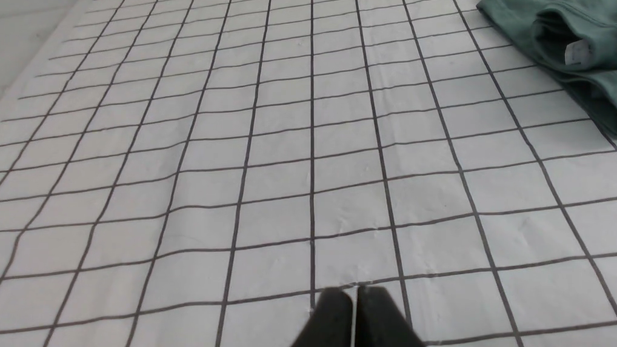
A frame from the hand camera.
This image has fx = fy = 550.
Between pixel (283, 52) and pixel (43, 178), which is further from where the shot was taken?

pixel (283, 52)

pixel (435, 33) vs pixel (225, 281), which is further away

pixel (435, 33)

Work out how far pixel (196, 181) is from the camera's viewpoint. Report lengths in millimetres. Roughly is fine. Number only.

387

What distance separates pixel (493, 14) from the camera? Report lengths in millimetres. Roughly is fine. Number only.

493

Pixel (493, 14) is how far from pixel (9, 265)? Report lengths in millimetres. Roughly is fine. Number only.

430

distance camera pixel (9, 265)
Report lengths in millimetres. Roughly is fine. Number only.

352

